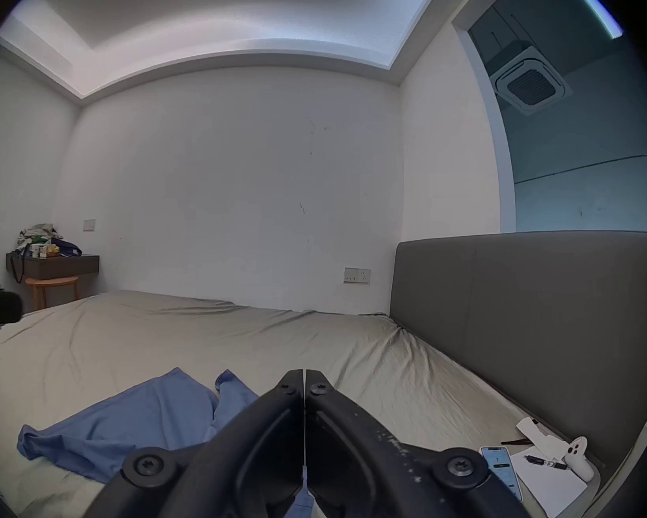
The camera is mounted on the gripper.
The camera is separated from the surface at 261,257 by 1.37 m.
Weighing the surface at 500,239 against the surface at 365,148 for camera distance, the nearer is the surface at 500,239.
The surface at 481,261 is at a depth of 0.68 m.
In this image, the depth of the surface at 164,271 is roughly 1.28 m.
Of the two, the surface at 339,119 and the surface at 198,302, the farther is the surface at 339,119.
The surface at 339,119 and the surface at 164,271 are 1.63 m apart.
